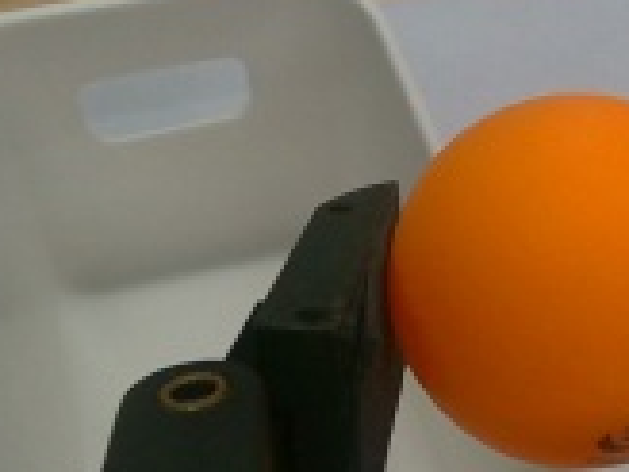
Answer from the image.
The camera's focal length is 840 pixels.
Query: Estimate how far from the lens pixel (393, 21) is.
Result: It's roughly 0.329 meters from the lens.
Query: Estimate how far from the lens pixel (446, 28) is.
Result: It's roughly 0.326 meters from the lens.
Query: Estimate how far from the lens pixel (17, 128) is.
Result: It's roughly 0.212 meters from the lens.
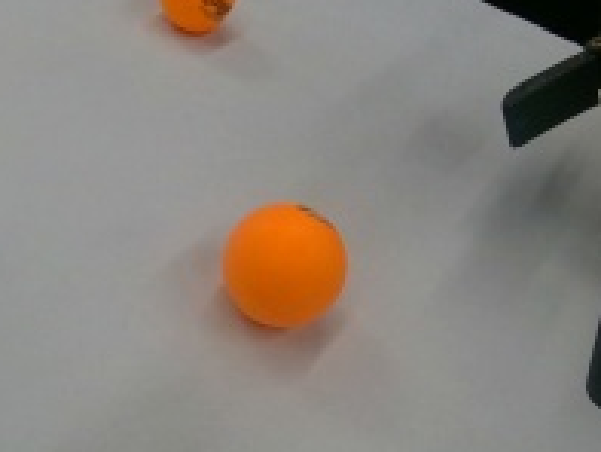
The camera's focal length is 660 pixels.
Query: Estimate how far from the lens pixel (13, 138) is.
Result: It's roughly 0.250 meters from the lens.
Query: Estimate how far from the lens pixel (300, 444) is.
Result: It's roughly 0.196 meters from the lens.
Query: Estimate how far from the lens pixel (7, 10) is.
Result: It's roughly 0.313 meters from the lens.
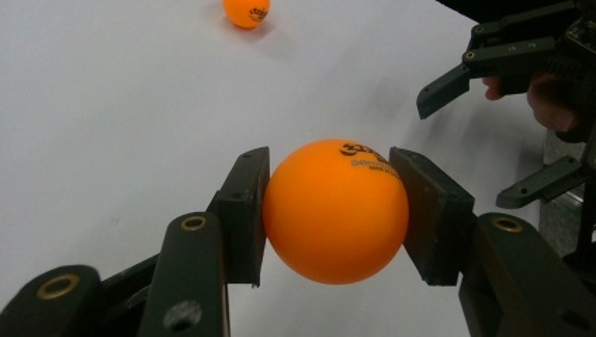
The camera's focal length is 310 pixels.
Query: Estimate how far from the lens pixel (270, 124) is.
Result: It's roughly 0.226 meters from the lens.
Query: Estimate how far from the lens pixel (437, 309) is.
Result: It's roughly 0.185 meters from the lens.
Query: Estimate how far from the lens pixel (454, 305) is.
Result: It's roughly 0.188 meters from the lens.
